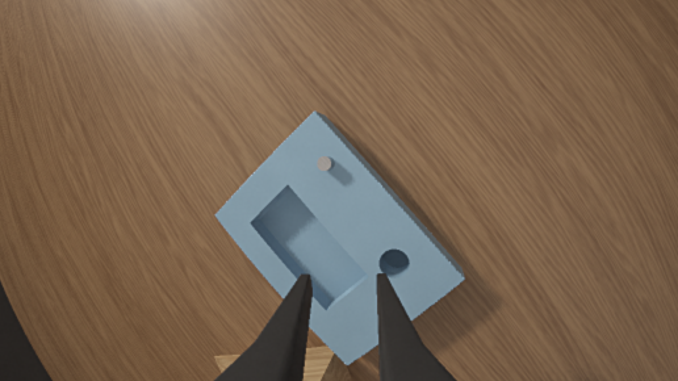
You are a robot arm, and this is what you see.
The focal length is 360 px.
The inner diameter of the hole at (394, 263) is 1.8 centimetres.
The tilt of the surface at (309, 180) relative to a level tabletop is 0°.
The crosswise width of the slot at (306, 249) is 3.8 centimetres.
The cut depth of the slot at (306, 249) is 1.5 centimetres.
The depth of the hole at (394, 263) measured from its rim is 2.1 centimetres.
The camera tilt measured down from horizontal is 75°.
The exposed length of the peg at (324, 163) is 0.8 centimetres.
